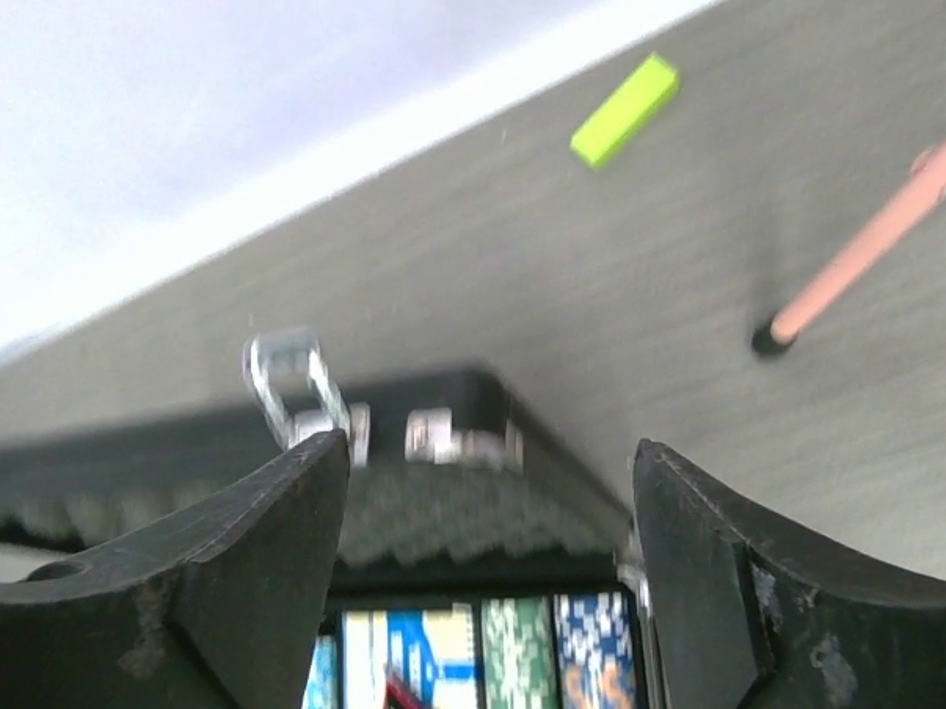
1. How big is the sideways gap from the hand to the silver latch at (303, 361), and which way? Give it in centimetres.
left 5.1
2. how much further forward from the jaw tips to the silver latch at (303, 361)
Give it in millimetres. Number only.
40
